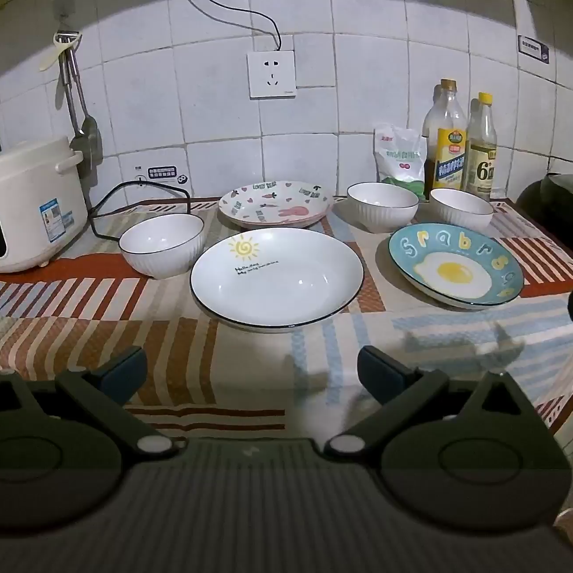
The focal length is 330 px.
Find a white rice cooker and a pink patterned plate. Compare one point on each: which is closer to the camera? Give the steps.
White rice cooker: at (20, 203), depth ≈ 42.4 cm
Pink patterned plate: at (273, 203), depth ≈ 61.6 cm
Compare the depths: 42.4 < 61.6
Closer to the camera: white rice cooker
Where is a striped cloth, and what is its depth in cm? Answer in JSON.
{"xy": [217, 378], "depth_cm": 29.9}
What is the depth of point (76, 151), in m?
0.59
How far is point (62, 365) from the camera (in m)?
0.32
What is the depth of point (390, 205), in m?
0.53
